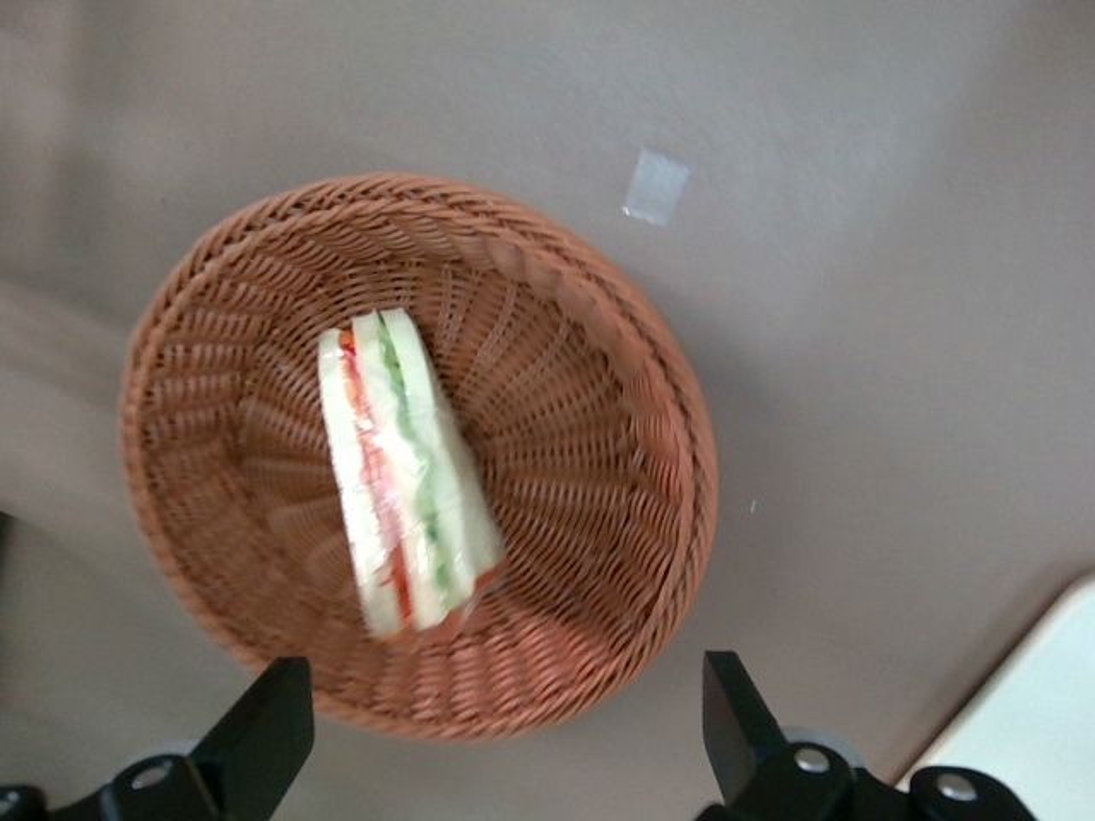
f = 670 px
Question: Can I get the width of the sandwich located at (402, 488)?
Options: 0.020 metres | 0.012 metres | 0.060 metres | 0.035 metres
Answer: 0.060 metres

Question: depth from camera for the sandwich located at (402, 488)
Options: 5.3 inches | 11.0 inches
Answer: 11.0 inches

